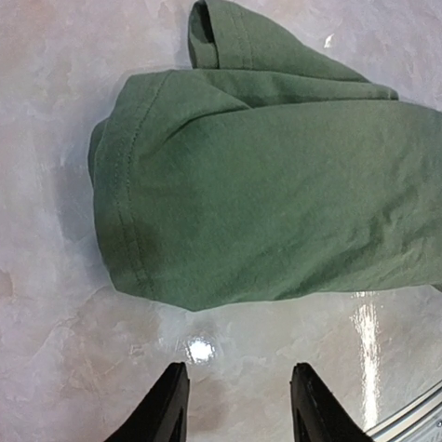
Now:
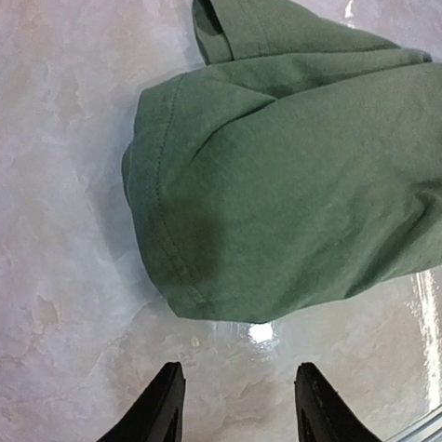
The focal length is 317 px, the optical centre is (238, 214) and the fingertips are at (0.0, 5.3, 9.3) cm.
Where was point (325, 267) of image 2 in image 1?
[264, 270]
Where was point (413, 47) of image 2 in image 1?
[383, 84]
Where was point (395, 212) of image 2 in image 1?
[339, 236]
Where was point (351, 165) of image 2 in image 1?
[311, 180]
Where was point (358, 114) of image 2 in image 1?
[324, 134]
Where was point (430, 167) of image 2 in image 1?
[382, 196]
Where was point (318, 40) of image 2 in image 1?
[298, 64]
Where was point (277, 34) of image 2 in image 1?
[262, 52]
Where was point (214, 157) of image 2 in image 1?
[186, 142]
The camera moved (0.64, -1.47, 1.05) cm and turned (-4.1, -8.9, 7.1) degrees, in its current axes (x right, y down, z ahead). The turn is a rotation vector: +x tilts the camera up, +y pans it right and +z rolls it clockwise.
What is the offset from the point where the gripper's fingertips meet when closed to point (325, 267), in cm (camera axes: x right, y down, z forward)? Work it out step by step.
Match in image 1: (264, 270)
Lens distortion: small
Without the rotation = (264, 270) rotated by (4.1, 8.9, -7.1) degrees = (320, 241)
Shift in y = 241 - 267 = -26 px
Pixels from centre = 241 - 214 = 27 px
Depth = (focal length · move down - pixels from centre · move ahead) / shift = (317 · (-1.47) - 27 · 1.05) / (-26) = (-465.99 - 28.35) / (-26) = -494.34 / (-26) = 19.0 cm
Right of the camera ≈ 5.4 cm
Down from the camera ≈ 3.3 cm
Offset = (right, down, depth) - fingertips = (5.4, 3.3, 19.0) - (0.0, 5.3, 9.3) = (5.4, -2.0, 9.7) cm
Is that point where the fingertips would close? no
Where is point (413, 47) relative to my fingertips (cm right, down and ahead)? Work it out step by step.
Match in image 1: (383, 84)
Lens distortion: too large to triangulate
Depth by eye ≈ 19.6 cm
Right of the camera ≈ 13.5 cm
Down from the camera ≈ -12.9 cm
Offset = (right, down, depth) - fingertips = (13.5, -12.9, 19.6) - (0.0, 5.3, 9.3) = (13.5, -18.2, 10.3) cm
Is that point where the fingertips would close? no
